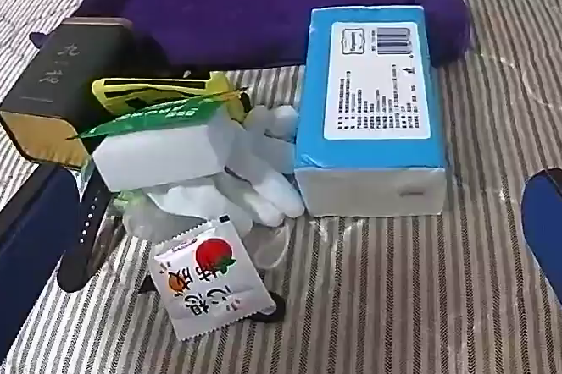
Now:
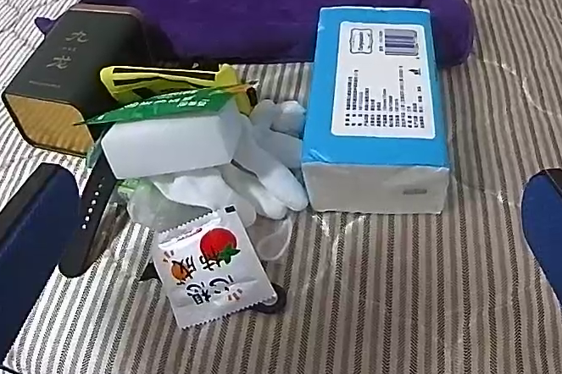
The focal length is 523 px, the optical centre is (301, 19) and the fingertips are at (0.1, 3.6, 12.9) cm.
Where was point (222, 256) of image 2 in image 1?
[218, 266]
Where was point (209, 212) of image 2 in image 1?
[204, 223]
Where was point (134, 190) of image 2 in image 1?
[129, 203]
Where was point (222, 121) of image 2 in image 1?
[212, 129]
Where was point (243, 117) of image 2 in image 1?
[236, 124]
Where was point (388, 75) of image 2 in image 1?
[381, 75]
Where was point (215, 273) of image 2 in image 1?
[212, 284]
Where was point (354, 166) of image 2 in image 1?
[349, 169]
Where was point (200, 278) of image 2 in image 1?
[197, 289]
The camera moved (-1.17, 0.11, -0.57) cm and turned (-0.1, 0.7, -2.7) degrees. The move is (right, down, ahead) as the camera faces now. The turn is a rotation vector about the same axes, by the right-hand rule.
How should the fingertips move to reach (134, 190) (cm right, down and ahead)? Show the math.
Same point in image 1: (129, 203)
Lens distortion: too large to triangulate
Depth ~ 31.7 cm
Right of the camera ~ -10.9 cm
Down from the camera ~ 11.2 cm
From the fingertips = (right, down, depth) - fingertips = (-10.9, 11.2, 31.7) - (0.1, 3.6, 12.9) = (-11.0, 7.6, 18.8) cm
Between the fingers? no
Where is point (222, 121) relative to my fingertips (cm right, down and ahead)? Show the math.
Same point in image 1: (212, 129)
Lens distortion: small
Without the rotation = (212, 129) rotated by (0.1, -0.7, 2.7) degrees = (200, 124)
Parallax in x = 200 - 222 = -22 px
Pixels from centre = 200 - 301 = -101 px
Depth = (focal length * move right - pixels from centre * move ahead) / parallax = (523 * (-1.17) - (-101) * (-0.57)) / (-22) = (-611.91 - 57.57) / (-22) = -669.48 / (-22) = 30.4 cm
Right of the camera ~ -4.7 cm
Down from the camera ~ 6.1 cm
From the fingertips = (right, down, depth) - fingertips = (-4.7, 6.1, 30.4) - (0.1, 3.6, 12.9) = (-4.8, 2.5, 17.5) cm
Between the fingers? no
